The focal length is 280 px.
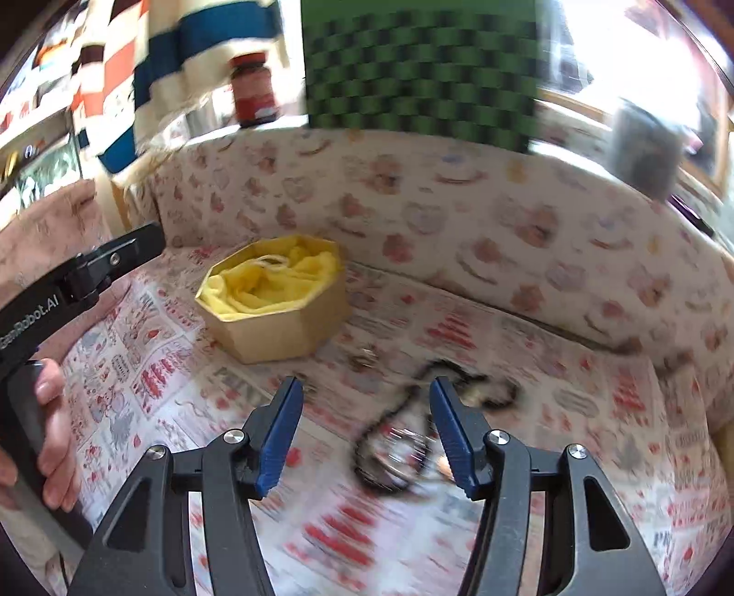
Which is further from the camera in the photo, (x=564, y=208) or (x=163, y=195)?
(x=163, y=195)

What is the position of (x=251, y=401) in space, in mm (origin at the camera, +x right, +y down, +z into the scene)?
(-76, 61, 169)

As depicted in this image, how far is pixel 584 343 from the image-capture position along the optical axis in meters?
0.210

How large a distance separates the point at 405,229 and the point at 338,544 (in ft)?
0.804

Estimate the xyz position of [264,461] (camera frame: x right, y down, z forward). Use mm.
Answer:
(-29, 43, 68)

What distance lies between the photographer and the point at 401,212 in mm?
238

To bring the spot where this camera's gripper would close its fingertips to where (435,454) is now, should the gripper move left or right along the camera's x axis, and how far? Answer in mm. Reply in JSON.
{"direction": "right", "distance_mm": 40}

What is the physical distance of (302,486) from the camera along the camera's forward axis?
0.132 meters

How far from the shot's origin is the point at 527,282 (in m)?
0.217

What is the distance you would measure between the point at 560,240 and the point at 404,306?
0.482 ft

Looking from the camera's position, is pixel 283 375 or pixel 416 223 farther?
pixel 416 223

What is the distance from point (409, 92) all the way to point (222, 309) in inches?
7.87

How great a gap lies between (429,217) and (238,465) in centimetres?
22.3

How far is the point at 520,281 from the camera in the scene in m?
0.221

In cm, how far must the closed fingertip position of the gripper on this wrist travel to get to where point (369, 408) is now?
5.1

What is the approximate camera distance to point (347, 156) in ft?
0.724

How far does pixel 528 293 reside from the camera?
224 mm

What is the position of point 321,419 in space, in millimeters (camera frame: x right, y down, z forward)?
(-28, 69, 166)

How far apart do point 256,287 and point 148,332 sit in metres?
0.121

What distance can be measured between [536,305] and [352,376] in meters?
0.177

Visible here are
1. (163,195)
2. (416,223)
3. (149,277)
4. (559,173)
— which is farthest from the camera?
(163,195)

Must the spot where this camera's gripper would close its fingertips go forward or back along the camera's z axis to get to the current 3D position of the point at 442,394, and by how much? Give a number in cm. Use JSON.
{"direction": "back", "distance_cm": 3.1}

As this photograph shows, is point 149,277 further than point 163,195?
No

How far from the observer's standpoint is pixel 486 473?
2.46 inches

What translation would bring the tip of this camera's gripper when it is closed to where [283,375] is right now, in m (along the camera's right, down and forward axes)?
(-0.059, 0.010, 0.059)

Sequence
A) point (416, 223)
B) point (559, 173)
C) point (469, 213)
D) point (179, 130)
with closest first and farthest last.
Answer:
point (559, 173)
point (469, 213)
point (416, 223)
point (179, 130)

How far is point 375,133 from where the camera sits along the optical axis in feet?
0.640
